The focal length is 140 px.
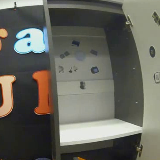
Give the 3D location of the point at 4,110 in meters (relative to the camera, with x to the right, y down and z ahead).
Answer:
(-0.487, 0.227, 0.791)

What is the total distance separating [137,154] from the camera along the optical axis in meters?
0.481

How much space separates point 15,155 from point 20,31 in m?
1.047

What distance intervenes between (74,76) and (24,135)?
0.555 meters

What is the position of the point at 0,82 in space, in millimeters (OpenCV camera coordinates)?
(-517, 9, 806)

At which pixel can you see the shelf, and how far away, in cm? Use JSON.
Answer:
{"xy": [96, 131], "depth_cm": 53.3}

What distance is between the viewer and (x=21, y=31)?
92.2 centimetres

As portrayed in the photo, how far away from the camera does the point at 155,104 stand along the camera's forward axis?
1.482 feet

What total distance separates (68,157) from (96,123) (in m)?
0.243

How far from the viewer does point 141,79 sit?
1.816 ft

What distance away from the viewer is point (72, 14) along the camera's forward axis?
0.625 metres

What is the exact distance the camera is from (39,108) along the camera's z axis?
2.777 feet

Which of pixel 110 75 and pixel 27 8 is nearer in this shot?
pixel 110 75

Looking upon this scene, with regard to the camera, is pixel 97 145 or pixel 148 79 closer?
pixel 148 79

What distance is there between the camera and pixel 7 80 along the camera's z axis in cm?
82.2

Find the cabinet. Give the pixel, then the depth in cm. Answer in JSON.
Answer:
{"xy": [90, 87], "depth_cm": 76.2}

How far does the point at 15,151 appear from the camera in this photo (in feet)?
2.533

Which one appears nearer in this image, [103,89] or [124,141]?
[124,141]

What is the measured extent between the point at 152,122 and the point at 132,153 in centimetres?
21.9
